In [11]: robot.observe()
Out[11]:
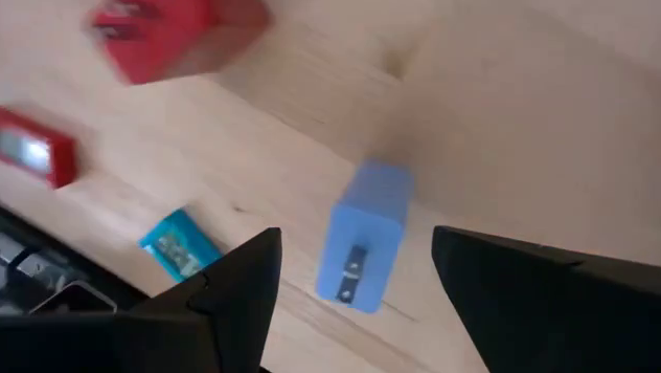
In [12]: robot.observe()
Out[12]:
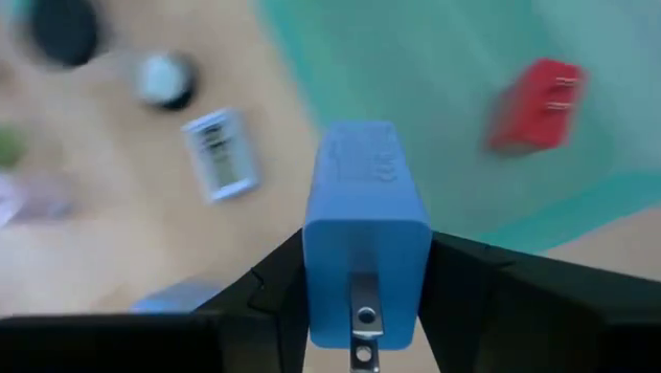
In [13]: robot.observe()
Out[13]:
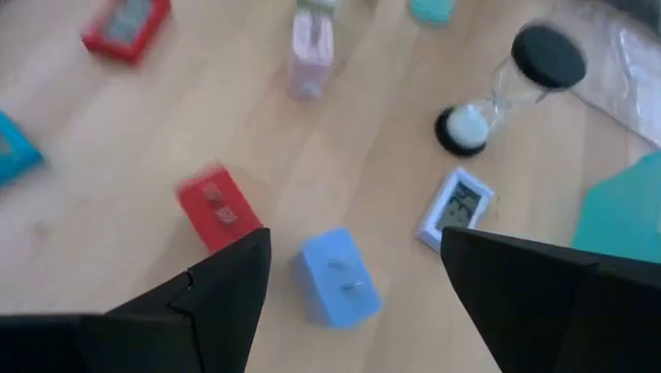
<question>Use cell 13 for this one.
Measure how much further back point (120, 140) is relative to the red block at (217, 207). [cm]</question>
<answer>5.5 centimetres</answer>
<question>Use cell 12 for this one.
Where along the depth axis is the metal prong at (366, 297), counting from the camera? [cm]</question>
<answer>7.5 centimetres</answer>
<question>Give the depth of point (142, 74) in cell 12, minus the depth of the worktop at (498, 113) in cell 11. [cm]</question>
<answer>10.2 centimetres</answer>
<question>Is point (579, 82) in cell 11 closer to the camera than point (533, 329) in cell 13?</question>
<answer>no</answer>
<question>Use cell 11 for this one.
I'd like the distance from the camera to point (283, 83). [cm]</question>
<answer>16.8 centimetres</answer>
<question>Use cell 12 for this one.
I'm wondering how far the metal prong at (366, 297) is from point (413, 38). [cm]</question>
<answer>22.8 centimetres</answer>
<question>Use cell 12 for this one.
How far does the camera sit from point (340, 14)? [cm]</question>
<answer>25.8 centimetres</answer>
